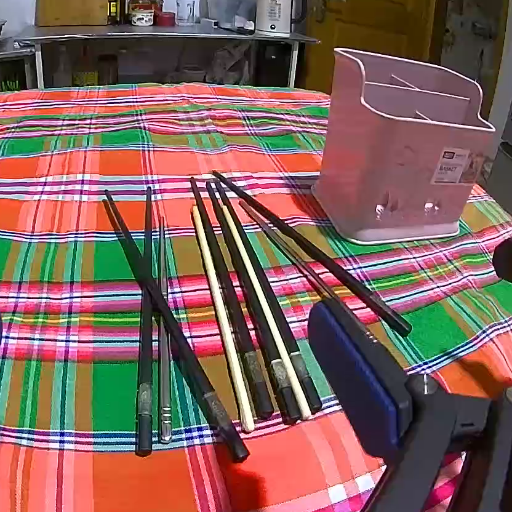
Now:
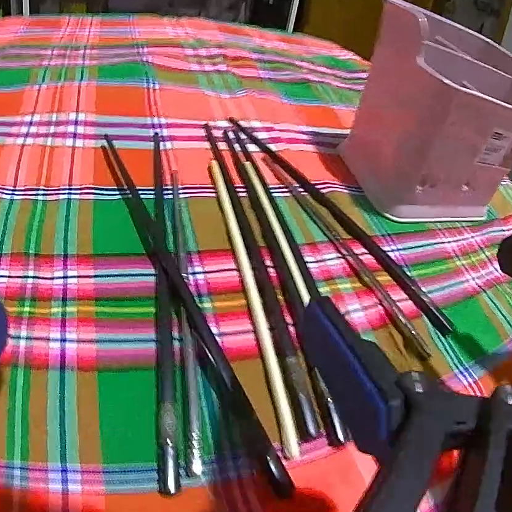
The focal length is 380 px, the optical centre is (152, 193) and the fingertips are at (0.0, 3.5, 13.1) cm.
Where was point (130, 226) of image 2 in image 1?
[124, 259]
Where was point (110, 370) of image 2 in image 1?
[103, 362]
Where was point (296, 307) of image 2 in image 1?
[258, 315]
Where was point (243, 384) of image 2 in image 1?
[208, 374]
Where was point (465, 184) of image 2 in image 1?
[431, 204]
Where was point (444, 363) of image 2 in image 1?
[402, 359]
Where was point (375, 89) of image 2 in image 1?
[334, 131]
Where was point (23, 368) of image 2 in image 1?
[35, 361]
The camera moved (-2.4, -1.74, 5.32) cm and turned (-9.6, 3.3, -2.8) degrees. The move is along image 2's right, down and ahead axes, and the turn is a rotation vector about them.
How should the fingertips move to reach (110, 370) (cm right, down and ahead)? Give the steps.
In image 1: (103, 362)
Lens distortion: noticeable, but triangulation still works here
Without the rotation = (103, 362) rotated by (9.6, -3.3, 2.8) degrees = (78, 289)
Disparity in y = 289 − 370 = -81 px
Pixels from centre = 289 − 193 = 96 px
Depth = (focal length × move down − pixels from centre × move ahead) / disparity = (380 × (-1.74) − 96 × 5.32) / (-81) = (-661.2 − 510.72) / (-81) = -1171.92 / (-81) = 14.5 cm
Right of the camera ≈ -1.7 cm
Down from the camera ≈ 7.4 cm
Offset = (right, down, depth) − fingertips = (-1.7, 7.4, 14.5) − (0.0, 3.5, 13.1) = (-1.7, 3.9, 1.4) cm
Would the fingertips close on that exact spot? no
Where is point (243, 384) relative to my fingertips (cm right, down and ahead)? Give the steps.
In image 1: (208, 374)
Lens distortion: noticeable, but triangulation still works here
Without the rotation = (208, 374) rotated by (9.6, -3.3, 2.8) degrees = (176, 302)
Disparity in y = 302 − 384 = -82 px
Pixels from centre = 302 − 193 = 109 px
Depth = (focal length × move down − pixels from centre × move ahead) / disparity = (380 × (-1.74) − 109 × 5.32) / (-82) = (-661.2 − 579.88) / (-82) = -1241.08 / (-82) = 15.1 cm
Right of the camera ≈ 4.1 cm
Down from the camera ≈ 8.5 cm
Offset = (right, down, depth) − fingertips = (4.1, 8.5, 15.1) − (0.0, 3.5, 13.1) = (4.1, 5.0, 2.0) cm
Would the fingertips close on that exact spot? no
